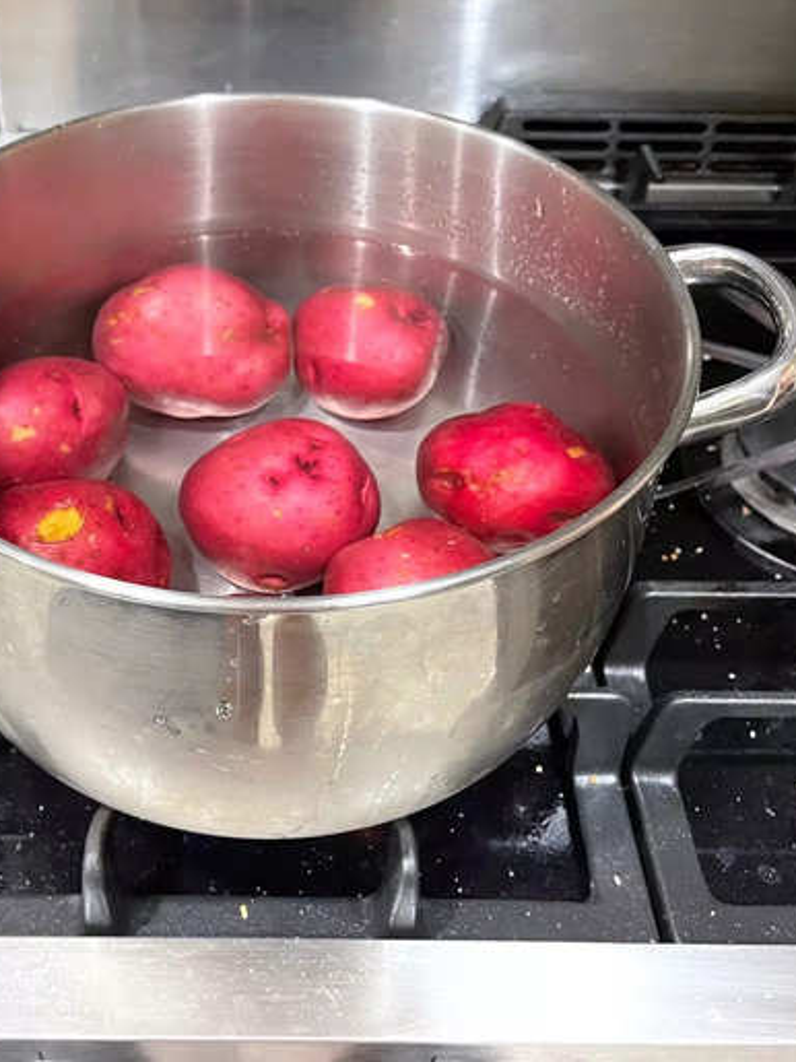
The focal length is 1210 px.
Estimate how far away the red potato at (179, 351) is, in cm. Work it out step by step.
Edge pixels: (91, 345), (291, 345)
Physical span ≈ 10.0 cm
Apparent span = 291 − 91 = 200 px
Depth = focal length × physical span ÷ apparent span = 1210 × 10.0 ÷ 200 = 60.5 cm
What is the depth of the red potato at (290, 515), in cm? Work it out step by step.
Edge pixels: (177, 505), (380, 505)
Physical span ≈ 8.6 cm
Apparent span = 380 − 177 = 203 px
Depth = focal length × physical span ÷ apparent span = 1210 × 8.6 ÷ 203 = 51.3 cm
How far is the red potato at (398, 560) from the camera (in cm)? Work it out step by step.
Edge pixels: (322, 587), (492, 552)
Physical span ≈ 6.8 cm
Apparent span = √((492 − 322)² + (587 − 552)²) = 174 px
Depth = focal length × physical span ÷ apparent span = 1210 × 6.8 ÷ 174 = 47.3 cm
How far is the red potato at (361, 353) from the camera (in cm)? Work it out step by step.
Edge pixels: (293, 347), (446, 347)
Physical span ≈ 7.8 cm
Apparent span = 446 − 293 = 153 px
Depth = focal length × physical span ÷ apparent span = 1210 × 7.8 ÷ 153 = 61.7 cm
